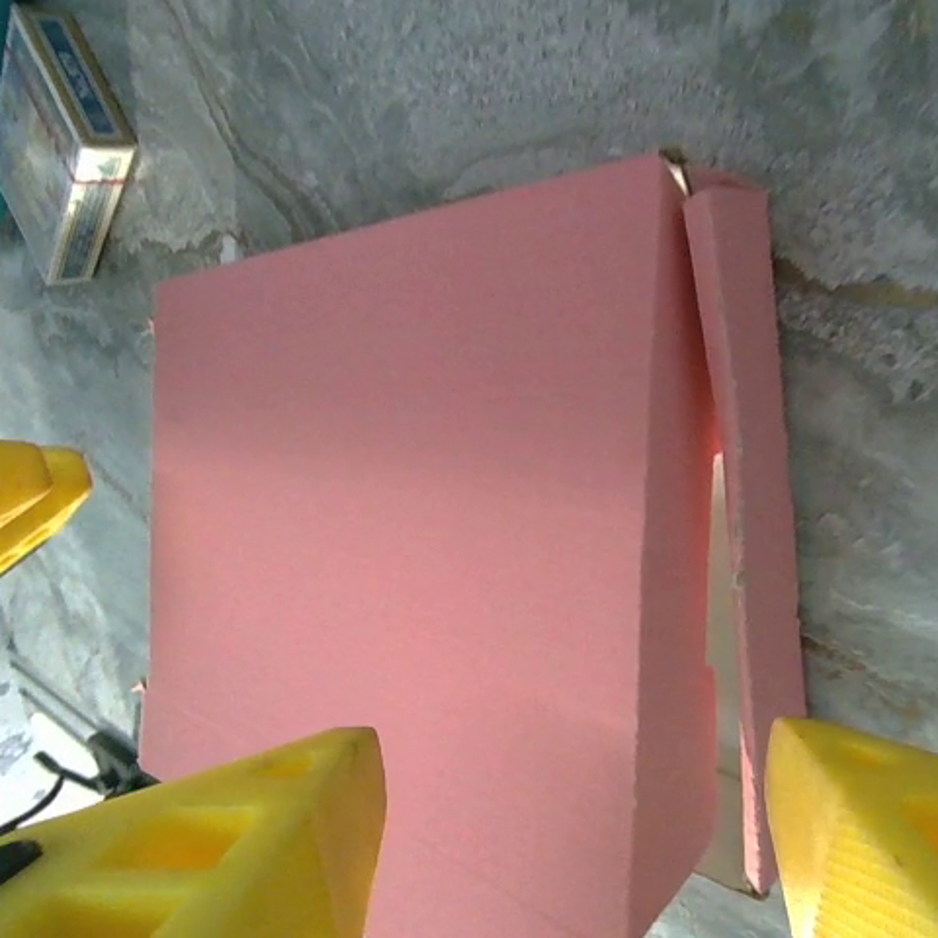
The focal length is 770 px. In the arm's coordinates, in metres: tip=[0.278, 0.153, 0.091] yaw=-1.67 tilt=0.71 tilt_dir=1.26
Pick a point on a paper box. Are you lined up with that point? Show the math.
Paper box: pixel (440, 425)
Where the gripper would land if lowered straight down: (770, 598)
Error right in the image ≈ -0.065 m
Error up in the image ≈ 0.026 m
Image right, in the arm's axes = (cos(yaw), sin(yaw)) = (cos(-1.67), sin(-1.67)) = (-0.099, -0.995)
Image up, in the arm's axes = (-sin(yaw), cos(yaw)) = (0.995, -0.099)
Move = error right · image right + error up · image up = -0.065 · (-0.099, -0.995) + 0.026 · (0.995, -0.099) = (0.032, 0.062) m
Goal = tip + move = (0.278, 0.153) + (0.032, 0.062) = (0.310, 0.215) m
Distance to move = √(0.032² + 0.062²) = 0.070 m
Lined up (within 0.02 m)? 0.070 ≥ 0.02, so no
